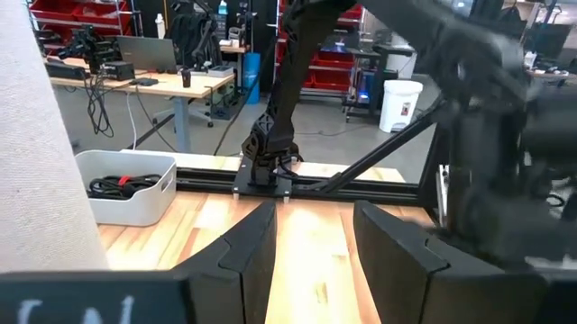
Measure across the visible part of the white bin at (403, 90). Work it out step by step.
True size ≈ 38.8 cm
Opposite edges: (382, 104), (414, 108)
Size in pixels = √((414 − 382)² + (108 − 104)²) = 32 px
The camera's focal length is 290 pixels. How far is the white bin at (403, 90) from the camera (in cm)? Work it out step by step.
Depth = focal length × true size / size in pixels = 290 × 38.8 / 32 = 351.6 cm
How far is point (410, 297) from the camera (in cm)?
6.7
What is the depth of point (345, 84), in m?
4.110
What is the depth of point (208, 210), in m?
0.582
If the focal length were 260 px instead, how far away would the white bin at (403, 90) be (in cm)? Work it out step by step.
Depth = focal length × true size / size in pixels = 260 × 38.8 / 32 = 315.2 cm
